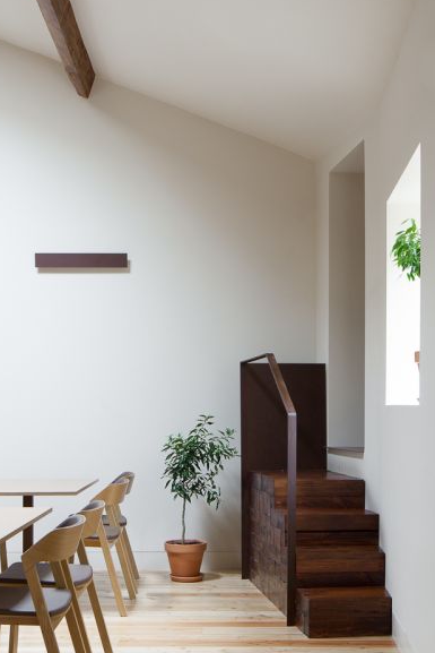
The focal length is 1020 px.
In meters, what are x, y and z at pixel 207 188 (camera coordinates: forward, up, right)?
(7.66, 1.03, -0.08)

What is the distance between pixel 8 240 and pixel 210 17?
2729 millimetres

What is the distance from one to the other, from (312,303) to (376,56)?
2.74 meters

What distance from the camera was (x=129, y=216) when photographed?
7589 millimetres

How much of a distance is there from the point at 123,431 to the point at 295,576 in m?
2.29

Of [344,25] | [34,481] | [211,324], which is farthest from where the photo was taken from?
[211,324]

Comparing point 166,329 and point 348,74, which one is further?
point 166,329

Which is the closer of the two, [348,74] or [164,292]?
[348,74]

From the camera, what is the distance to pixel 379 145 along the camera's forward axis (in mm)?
5799

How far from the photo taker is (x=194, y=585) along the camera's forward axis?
6.79m

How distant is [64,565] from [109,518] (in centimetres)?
216

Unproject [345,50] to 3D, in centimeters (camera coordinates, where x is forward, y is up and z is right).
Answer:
(533, 144, 67)

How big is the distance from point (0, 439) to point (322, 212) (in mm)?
2906

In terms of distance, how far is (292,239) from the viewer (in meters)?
7.71

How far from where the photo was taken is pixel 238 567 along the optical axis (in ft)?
24.5

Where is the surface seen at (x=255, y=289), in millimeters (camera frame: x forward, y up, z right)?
(7650, 280, 289)

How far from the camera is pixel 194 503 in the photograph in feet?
24.7

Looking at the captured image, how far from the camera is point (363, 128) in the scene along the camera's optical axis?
6.32m

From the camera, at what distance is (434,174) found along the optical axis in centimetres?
405

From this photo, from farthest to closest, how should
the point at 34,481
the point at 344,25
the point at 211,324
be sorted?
the point at 211,324
the point at 34,481
the point at 344,25

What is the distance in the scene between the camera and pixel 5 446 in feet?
24.5

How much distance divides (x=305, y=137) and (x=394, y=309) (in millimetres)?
2079

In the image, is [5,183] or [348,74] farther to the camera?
[5,183]
